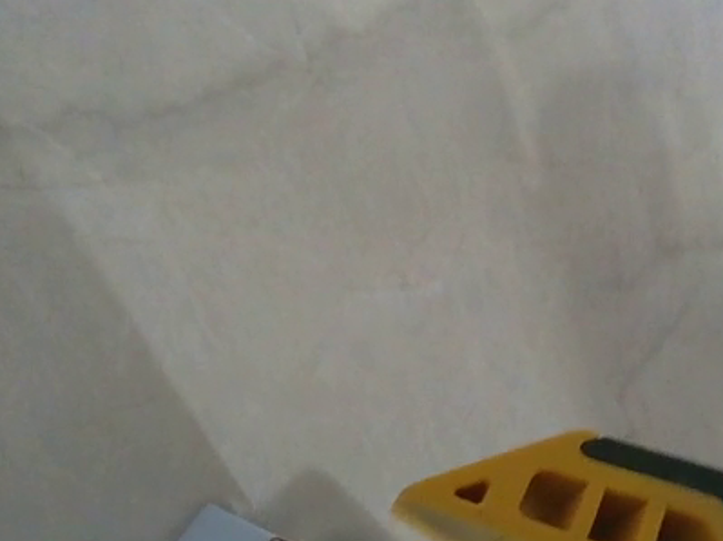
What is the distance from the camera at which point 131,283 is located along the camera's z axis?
7.23 inches

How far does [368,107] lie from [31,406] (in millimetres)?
129

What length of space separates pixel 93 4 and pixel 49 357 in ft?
0.288

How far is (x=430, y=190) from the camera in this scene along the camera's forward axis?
9.35 inches

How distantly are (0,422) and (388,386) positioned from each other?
0.107 meters

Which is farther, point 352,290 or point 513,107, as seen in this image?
point 513,107

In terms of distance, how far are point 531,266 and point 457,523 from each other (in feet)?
0.486

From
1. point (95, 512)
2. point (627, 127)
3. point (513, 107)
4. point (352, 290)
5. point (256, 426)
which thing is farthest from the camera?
point (627, 127)

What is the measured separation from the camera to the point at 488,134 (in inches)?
9.99

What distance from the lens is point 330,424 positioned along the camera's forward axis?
0.685 feet

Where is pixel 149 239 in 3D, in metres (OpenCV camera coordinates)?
(-0.054, -0.007, 0.187)

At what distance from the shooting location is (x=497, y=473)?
0.129 meters

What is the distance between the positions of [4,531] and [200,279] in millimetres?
76

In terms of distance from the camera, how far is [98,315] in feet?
0.586

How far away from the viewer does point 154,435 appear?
0.597 feet

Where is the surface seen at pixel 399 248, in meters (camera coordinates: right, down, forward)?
(0.012, -0.007, 0.229)

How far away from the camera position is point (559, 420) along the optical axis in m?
0.260

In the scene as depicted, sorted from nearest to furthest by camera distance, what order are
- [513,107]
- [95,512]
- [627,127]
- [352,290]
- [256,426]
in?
1. [95,512]
2. [256,426]
3. [352,290]
4. [513,107]
5. [627,127]

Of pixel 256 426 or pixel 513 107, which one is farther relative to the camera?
pixel 513 107

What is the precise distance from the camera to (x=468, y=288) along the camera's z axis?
242 millimetres

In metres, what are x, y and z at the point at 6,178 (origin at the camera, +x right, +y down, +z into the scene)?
(-0.081, -0.021, 0.172)
